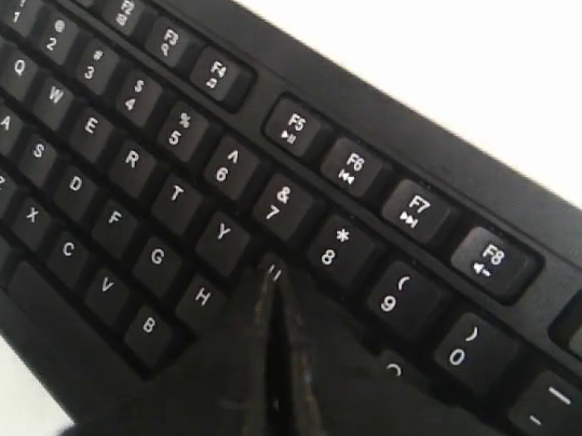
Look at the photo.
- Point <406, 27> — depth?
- 14.9 cm
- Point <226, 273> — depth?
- 15.1 cm
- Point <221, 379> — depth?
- 7.2 cm
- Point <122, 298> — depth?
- 16.6 cm
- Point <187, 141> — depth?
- 15.4 cm
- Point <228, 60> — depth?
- 14.8 cm
